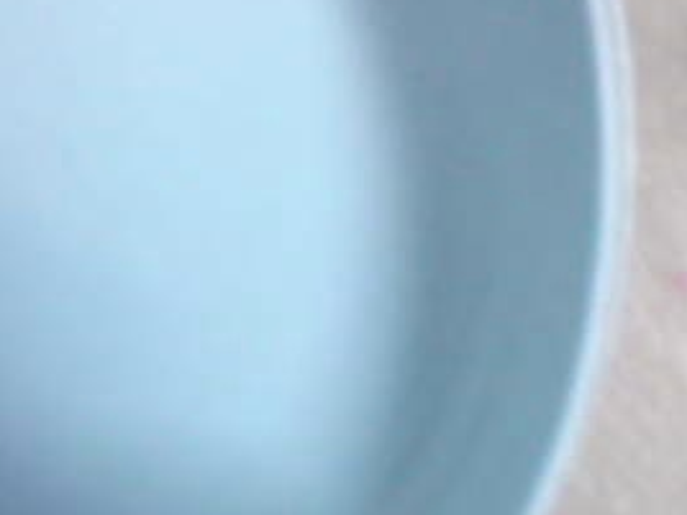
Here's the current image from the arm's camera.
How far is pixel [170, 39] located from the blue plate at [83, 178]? 0.028 metres
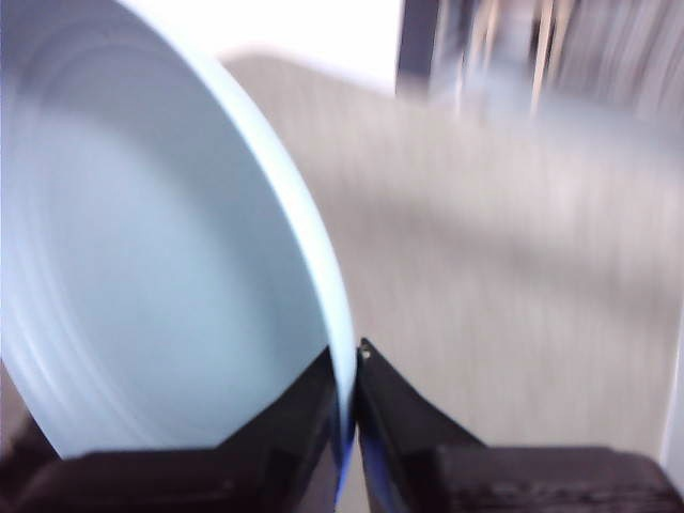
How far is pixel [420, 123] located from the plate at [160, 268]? 0.685 metres
